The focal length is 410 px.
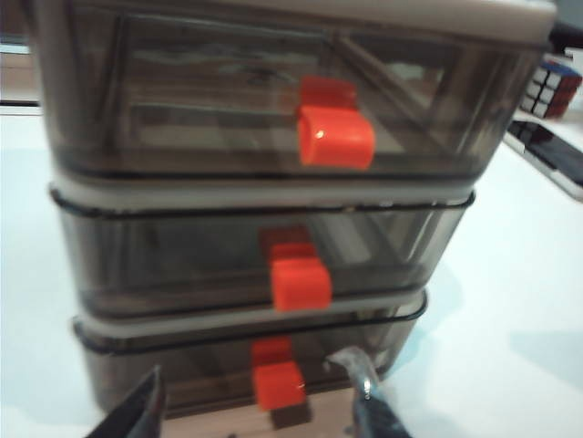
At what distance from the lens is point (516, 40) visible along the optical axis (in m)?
0.113

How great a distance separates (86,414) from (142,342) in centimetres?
4.9

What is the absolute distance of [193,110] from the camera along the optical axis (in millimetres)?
100

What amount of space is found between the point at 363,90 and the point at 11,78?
0.439 metres

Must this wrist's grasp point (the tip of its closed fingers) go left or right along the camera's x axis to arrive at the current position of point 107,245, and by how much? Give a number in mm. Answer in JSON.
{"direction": "left", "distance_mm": 44}

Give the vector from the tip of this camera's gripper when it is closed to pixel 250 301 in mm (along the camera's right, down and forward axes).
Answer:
(-8, -10, 48)

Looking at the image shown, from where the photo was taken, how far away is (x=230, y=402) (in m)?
0.173

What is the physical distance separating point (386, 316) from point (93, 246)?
114mm

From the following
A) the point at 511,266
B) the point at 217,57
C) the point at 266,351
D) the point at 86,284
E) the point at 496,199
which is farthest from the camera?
the point at 496,199

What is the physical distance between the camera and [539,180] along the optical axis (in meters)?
0.412

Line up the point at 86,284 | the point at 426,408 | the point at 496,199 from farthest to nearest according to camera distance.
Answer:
the point at 496,199, the point at 426,408, the point at 86,284

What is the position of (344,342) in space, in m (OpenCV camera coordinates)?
(0.019, 0.052, 0.174)

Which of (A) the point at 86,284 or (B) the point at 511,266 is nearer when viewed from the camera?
(A) the point at 86,284

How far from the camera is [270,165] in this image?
0.113 m

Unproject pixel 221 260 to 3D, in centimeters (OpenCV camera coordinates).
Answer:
(-2.5, 1.3, 13.2)

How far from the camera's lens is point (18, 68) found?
43.5 centimetres

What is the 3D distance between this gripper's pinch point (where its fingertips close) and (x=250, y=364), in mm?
72

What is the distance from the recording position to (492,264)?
0.932 feet

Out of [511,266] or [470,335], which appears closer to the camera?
[470,335]

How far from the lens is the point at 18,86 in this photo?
398 mm

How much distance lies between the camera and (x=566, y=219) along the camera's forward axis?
0.354 meters

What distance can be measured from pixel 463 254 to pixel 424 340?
0.094 m

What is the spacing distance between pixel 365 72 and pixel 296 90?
1.9cm

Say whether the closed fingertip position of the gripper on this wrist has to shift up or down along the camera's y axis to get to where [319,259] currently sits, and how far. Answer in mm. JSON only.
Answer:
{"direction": "up", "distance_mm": 25}

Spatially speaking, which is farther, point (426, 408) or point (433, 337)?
point (433, 337)

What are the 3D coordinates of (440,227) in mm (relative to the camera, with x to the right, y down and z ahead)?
(51, 3, 150)

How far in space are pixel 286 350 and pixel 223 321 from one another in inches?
1.29
